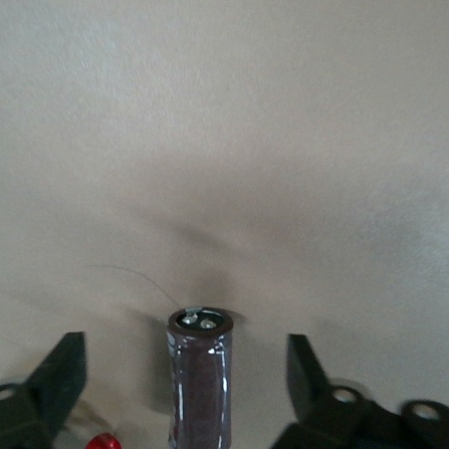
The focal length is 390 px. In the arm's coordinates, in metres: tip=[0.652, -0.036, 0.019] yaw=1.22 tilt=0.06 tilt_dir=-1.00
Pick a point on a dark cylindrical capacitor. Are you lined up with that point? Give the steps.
Dark cylindrical capacitor: at (200, 377)
Going straight down, the gripper lands at: (186, 356)
Error right in the picture ≈ 0.006 m
Error up in the picture ≈ -0.010 m
Picture right, in the arm's axes = (cos(yaw), sin(yaw)) = (cos(1.22), sin(1.22)) = (0.344, 0.939)
Picture up, in the arm's axes = (-sin(yaw), cos(yaw)) = (-0.939, 0.344)
Move = error right × picture right + error up × picture up = 0.006 × (0.344, 0.939) + (-0.010) × (-0.939, 0.344) = (0.011, 0.002) m
Target = tip + move = (0.652, -0.036) + (0.011, 0.002) = (0.663, -0.034) m
Distance to move = √(0.011² + 0.002²) = 0.011 m
Lined up (within 0.02 m)? 0.011 < 0.02, so yes
